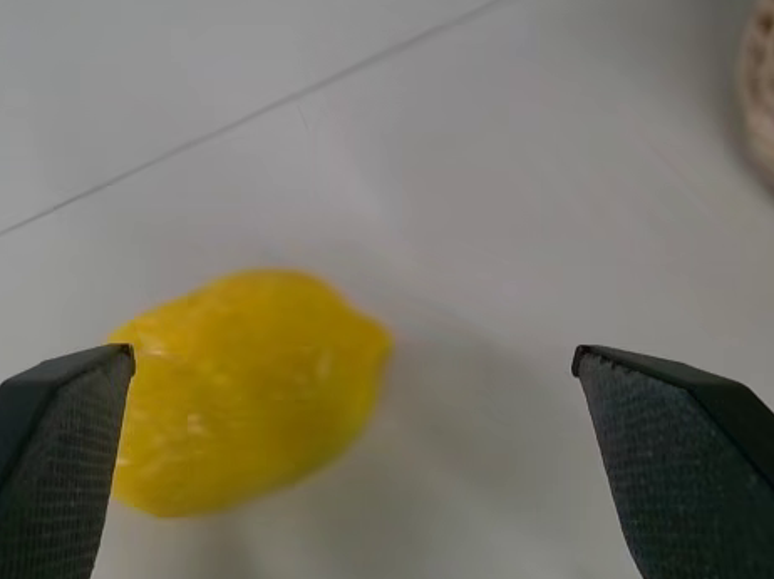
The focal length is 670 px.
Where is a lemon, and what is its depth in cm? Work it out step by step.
Position in the image: (248, 389)
Endpoints: (248, 271), (253, 497)
Size in the image = sqrt((253 - 248)^2 + (497 - 271)^2) = 226 px
Real size: about 5.1 cm
Distance = focal length * real size / size in the image = 670 * 5.1 / 226 = 15.1 cm
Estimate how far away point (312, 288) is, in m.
0.15
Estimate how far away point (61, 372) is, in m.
0.08
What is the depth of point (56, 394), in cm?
7.5
